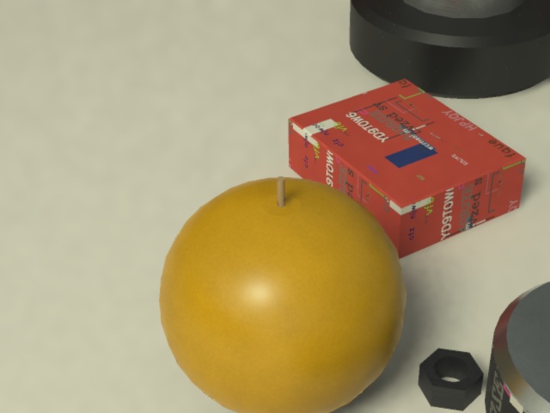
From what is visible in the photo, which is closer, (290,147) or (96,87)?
(290,147)

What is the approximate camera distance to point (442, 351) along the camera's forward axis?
1.247ft

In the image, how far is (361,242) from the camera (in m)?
0.34

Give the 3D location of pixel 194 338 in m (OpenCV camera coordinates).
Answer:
(-0.025, 0.041, 0.334)

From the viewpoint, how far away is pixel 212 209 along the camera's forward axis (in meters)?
0.35

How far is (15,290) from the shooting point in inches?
16.82

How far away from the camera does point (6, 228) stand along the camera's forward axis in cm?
46.1

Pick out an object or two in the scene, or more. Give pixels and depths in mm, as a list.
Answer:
- box (408, 163): 448 mm

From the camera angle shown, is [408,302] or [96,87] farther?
[96,87]

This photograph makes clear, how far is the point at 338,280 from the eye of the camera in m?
0.33

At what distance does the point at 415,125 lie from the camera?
473 millimetres

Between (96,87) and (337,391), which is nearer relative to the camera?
(337,391)

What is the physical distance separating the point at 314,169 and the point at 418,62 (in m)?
0.10

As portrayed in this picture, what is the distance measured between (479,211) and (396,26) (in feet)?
0.42

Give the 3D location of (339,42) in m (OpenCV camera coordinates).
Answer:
(0.036, -0.092, 0.599)

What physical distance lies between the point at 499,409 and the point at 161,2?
381 millimetres

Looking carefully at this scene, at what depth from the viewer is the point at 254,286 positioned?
32.3cm

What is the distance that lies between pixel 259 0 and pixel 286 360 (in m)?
0.36
